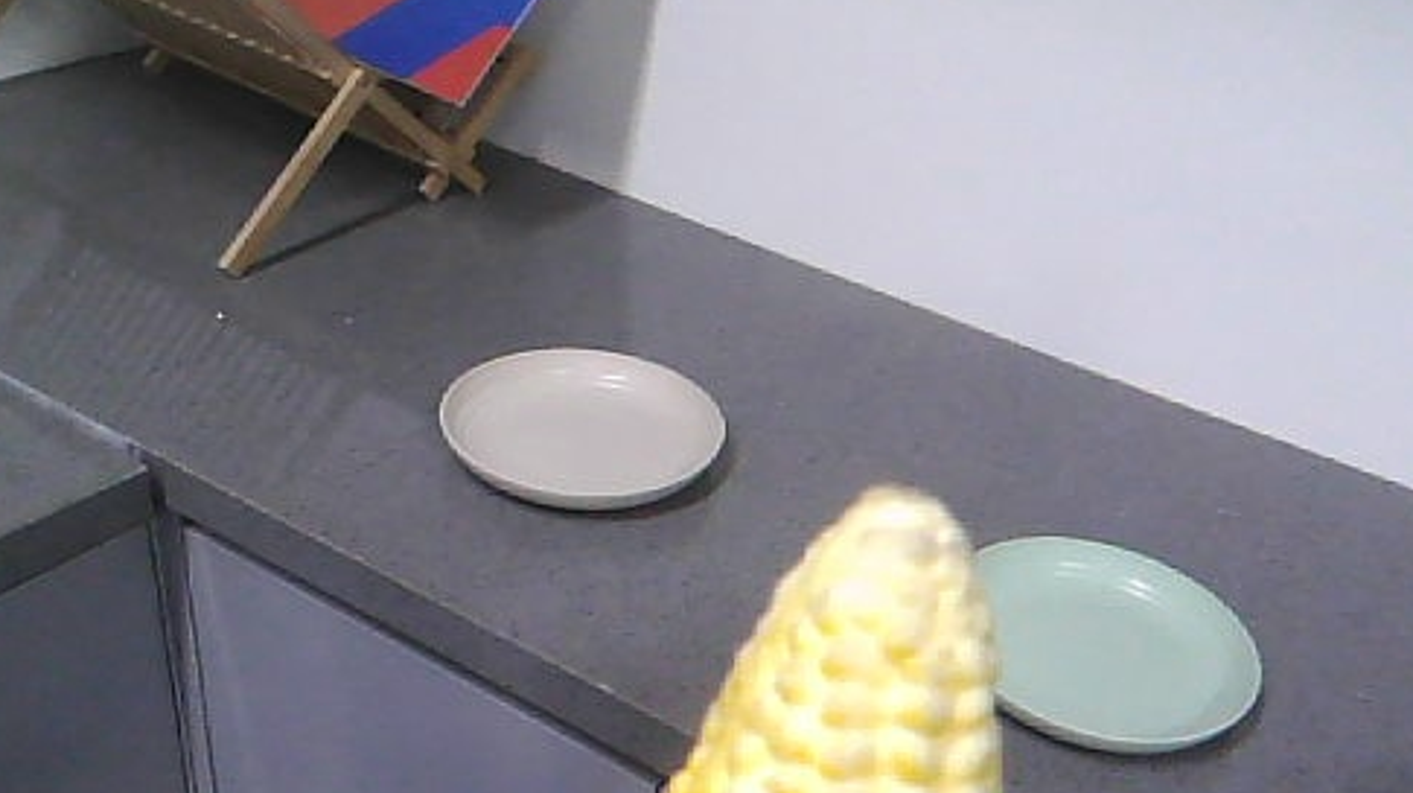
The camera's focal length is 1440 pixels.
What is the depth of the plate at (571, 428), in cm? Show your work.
Actual size ≈ 19.6 cm
Endpoints: (441, 428), (723, 428)
Size in the image = 723 - 441 = 282 px
Depth = focal length · actual size / size in the image = 1440 · 19.6 / 282 = 100.1 cm
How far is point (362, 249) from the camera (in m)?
1.231
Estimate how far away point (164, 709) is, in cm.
106.8
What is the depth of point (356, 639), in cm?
93.5
